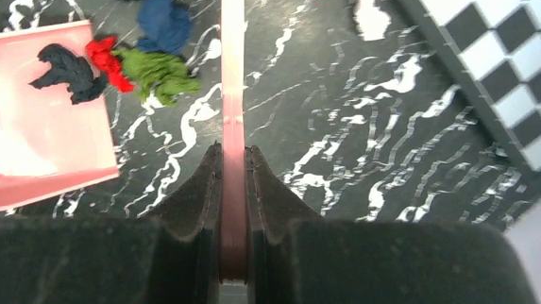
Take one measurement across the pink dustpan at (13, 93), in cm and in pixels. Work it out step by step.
True size ≈ 13.9 cm
Edge pixels: (2, 34), (33, 201)
Size in pixels = sqrt((33 - 2)^2 + (201 - 34)^2) = 170 px
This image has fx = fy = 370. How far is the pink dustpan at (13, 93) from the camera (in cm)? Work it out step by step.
Distance from the camera = focal length * true size / size in pixels = 370 * 13.9 / 170 = 30.3 cm
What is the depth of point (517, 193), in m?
0.43
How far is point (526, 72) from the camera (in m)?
0.35
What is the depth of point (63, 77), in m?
0.31
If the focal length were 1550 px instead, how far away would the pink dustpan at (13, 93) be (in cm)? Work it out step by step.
Distance from the camera = focal length * true size / size in pixels = 1550 * 13.9 / 170 = 126.7 cm
